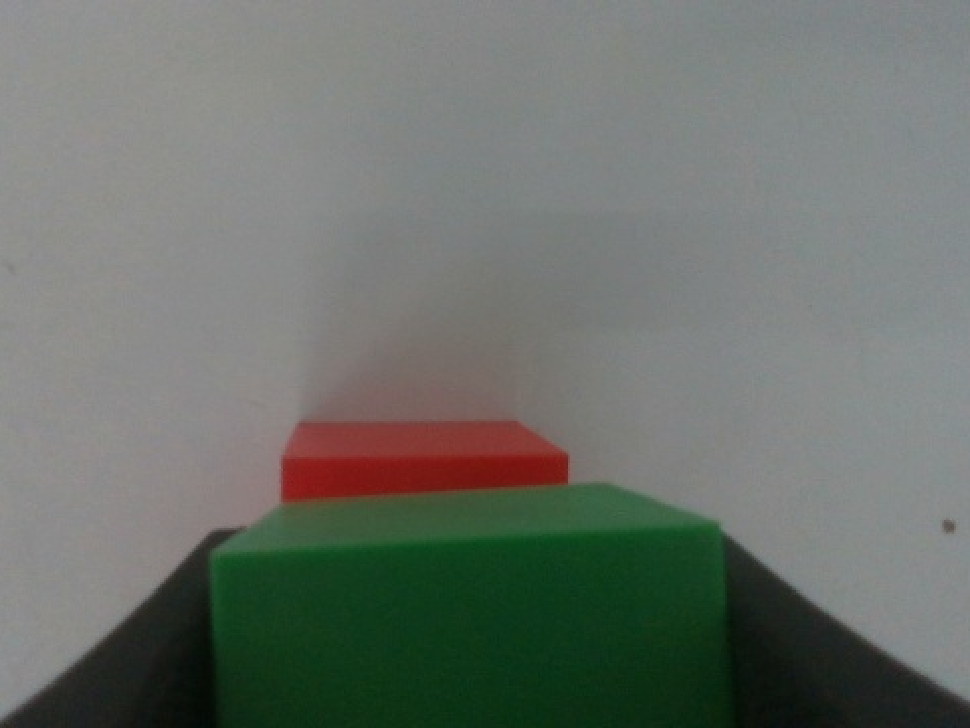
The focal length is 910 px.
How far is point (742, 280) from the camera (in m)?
0.212
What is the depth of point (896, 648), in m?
0.217
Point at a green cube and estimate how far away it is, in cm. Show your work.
Location: (473, 607)
Edges: (213, 606), (724, 606)
Span in the image = 724 - 213 = 511 px
Actual span: about 5.3 cm
Depth = focal length * actual span / span in the image = 910 * 5.3 / 511 = 9.4 cm
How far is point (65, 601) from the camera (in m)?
0.197
